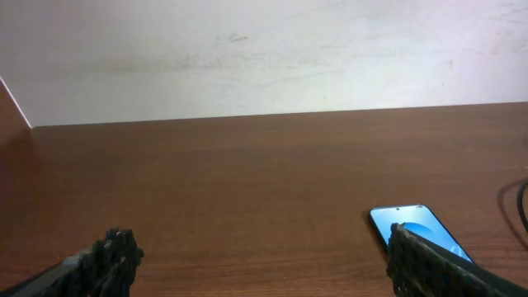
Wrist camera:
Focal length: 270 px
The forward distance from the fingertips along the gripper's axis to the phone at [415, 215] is 7.2in.
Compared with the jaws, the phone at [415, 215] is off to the right.
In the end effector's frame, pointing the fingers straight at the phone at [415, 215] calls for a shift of 7.2in right and 5.6in down.
